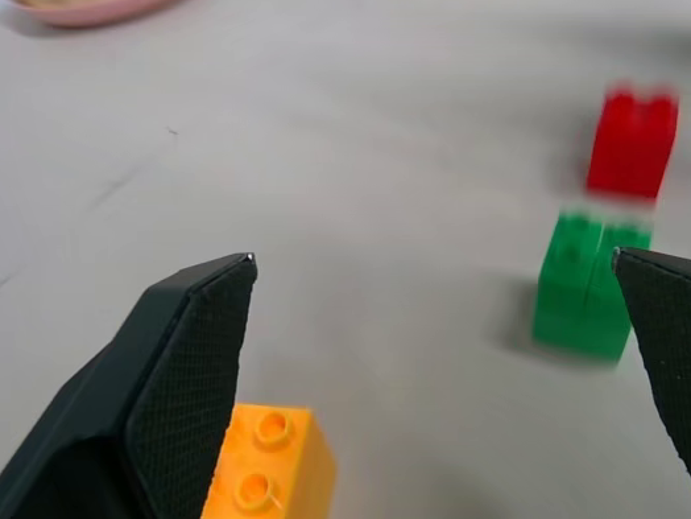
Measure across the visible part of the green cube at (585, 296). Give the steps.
True span: about 4.5 cm
Edge pixels: (574, 350), (602, 223)
Span in pixels = sqrt((602 - 574)^2 + (350 - 223)^2) = 130 px
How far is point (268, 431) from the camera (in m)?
0.138
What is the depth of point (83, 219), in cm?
28.0
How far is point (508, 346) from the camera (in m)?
0.190
